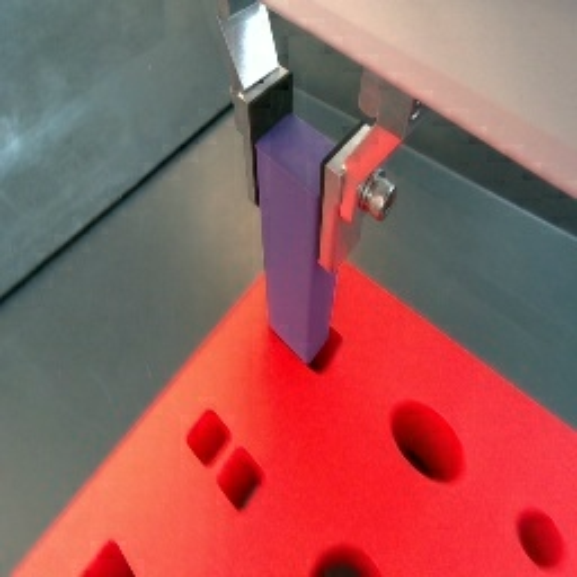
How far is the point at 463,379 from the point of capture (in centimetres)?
18.8

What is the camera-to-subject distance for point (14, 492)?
9.02 inches

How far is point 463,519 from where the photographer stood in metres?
0.158

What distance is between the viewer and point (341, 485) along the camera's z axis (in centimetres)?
16.9

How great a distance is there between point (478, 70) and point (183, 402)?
0.178 metres

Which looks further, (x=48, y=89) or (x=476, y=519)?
(x=48, y=89)

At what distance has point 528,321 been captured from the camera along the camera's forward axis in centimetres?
25.6

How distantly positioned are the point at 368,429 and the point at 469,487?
1.95 inches

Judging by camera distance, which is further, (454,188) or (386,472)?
(454,188)

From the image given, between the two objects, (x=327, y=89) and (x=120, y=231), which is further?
(x=327, y=89)

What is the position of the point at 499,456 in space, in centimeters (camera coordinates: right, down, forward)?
(10.5, 6.1, 16.8)

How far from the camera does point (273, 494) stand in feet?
0.555

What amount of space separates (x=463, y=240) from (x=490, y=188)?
5.4cm

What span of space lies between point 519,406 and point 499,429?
16mm

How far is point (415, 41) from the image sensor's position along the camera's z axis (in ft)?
0.227

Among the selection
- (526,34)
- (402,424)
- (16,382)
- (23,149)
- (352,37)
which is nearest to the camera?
(526,34)

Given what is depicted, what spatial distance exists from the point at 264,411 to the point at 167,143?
27.1cm

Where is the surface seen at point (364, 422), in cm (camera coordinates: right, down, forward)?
(4.2, 5.2, 18.2)

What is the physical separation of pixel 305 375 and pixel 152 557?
0.326 ft

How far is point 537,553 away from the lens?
0.161 meters

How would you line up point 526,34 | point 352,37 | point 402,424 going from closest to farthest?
1. point 526,34
2. point 352,37
3. point 402,424

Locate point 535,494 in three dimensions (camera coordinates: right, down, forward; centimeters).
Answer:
(11.6, 7.1, 16.0)

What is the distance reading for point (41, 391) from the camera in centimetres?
26.1
